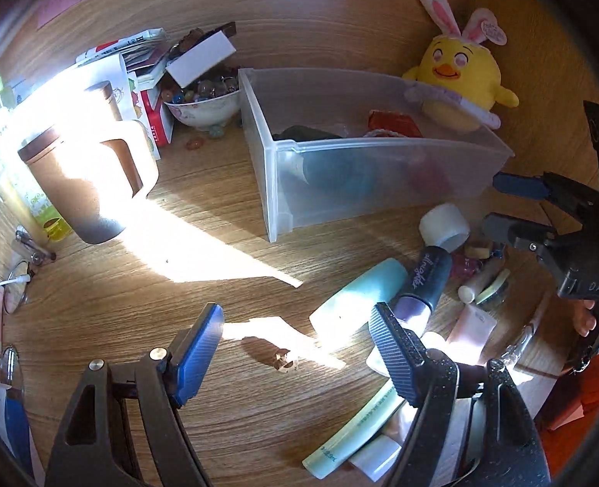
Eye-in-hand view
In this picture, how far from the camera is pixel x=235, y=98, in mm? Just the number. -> 210
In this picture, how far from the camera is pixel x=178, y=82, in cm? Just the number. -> 18.2
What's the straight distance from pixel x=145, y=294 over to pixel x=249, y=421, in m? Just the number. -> 0.107
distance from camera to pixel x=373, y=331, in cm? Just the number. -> 10.6
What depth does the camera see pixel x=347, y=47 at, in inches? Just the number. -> 10.6
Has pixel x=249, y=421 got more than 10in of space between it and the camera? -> no
